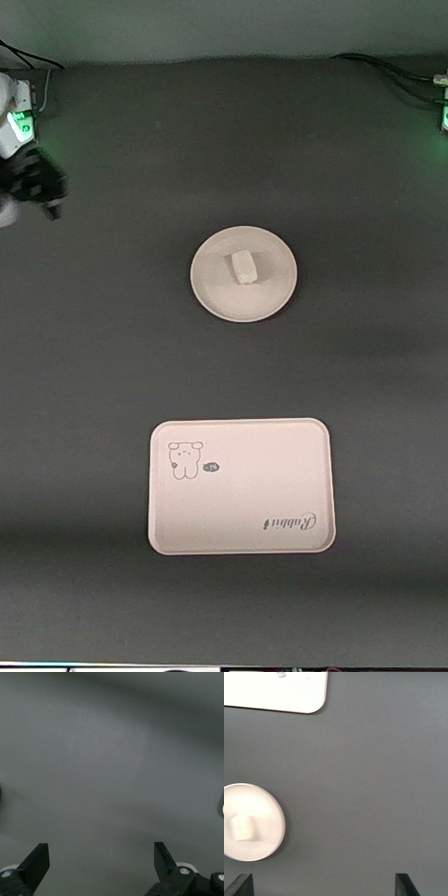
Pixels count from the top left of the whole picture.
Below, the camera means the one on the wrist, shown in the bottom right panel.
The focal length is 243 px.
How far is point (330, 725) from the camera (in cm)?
55.5
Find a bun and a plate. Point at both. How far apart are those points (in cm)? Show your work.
Bun: at (242, 828), depth ~ 58.5 cm
Plate: at (263, 842), depth ~ 60.9 cm
Difference across the image ~ 5.9 cm
Depth difference = 60.9 - 58.5 = 2.4 cm
Distance = sqrt(difference across the image**2 + depth difference**2) = sqrt(5.9**2 + 2.4**2) = 6.4 cm
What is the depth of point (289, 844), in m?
0.617
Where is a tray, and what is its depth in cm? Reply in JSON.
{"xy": [259, 677], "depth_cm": 54.5}
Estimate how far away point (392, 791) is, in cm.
57.3
